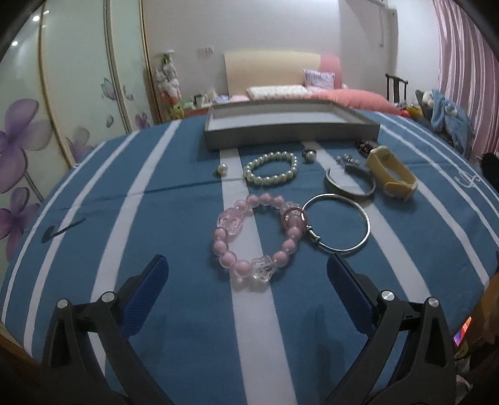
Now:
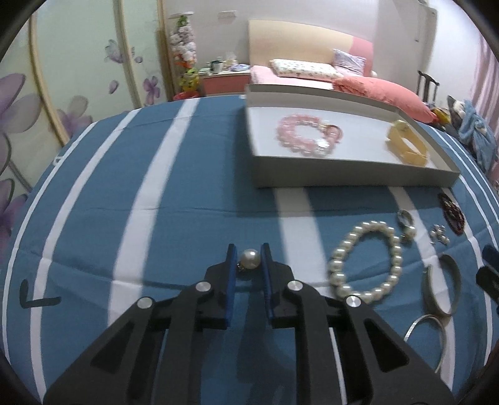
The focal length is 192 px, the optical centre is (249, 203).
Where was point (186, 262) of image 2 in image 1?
[168, 180]
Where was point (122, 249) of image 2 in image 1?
[134, 184]
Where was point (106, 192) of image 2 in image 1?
[123, 168]
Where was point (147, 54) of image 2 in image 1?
[136, 92]
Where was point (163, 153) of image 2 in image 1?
[158, 147]
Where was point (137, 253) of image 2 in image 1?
[143, 183]
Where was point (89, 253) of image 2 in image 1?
[111, 192]
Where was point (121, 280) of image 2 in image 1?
[131, 195]
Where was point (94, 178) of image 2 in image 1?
[113, 165]
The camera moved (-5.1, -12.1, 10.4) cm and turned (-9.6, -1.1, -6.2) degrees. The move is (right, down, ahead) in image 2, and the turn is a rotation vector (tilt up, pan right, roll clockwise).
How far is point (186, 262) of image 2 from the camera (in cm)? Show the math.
Same point in image 1: (168, 180)
Lens distortion: too large to triangulate
Estimated depth: about 12.5 cm
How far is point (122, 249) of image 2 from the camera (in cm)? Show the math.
Same point in image 1: (134, 184)
Lens distortion: too large to triangulate
Estimated depth: about 12.9 cm
